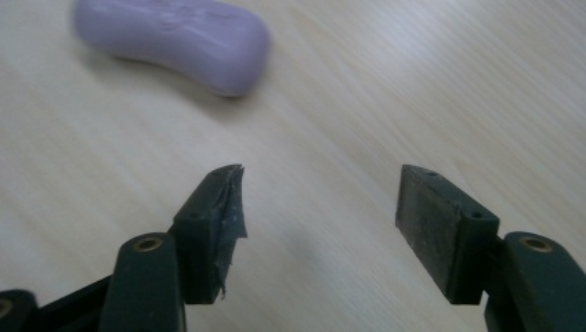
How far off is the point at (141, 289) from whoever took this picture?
5.4 cm
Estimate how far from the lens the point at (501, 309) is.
6.5 cm
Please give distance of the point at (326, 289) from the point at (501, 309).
9.5 cm
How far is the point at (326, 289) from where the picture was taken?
15.1 cm
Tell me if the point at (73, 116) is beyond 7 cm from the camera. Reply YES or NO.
YES
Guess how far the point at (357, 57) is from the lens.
20.1 cm
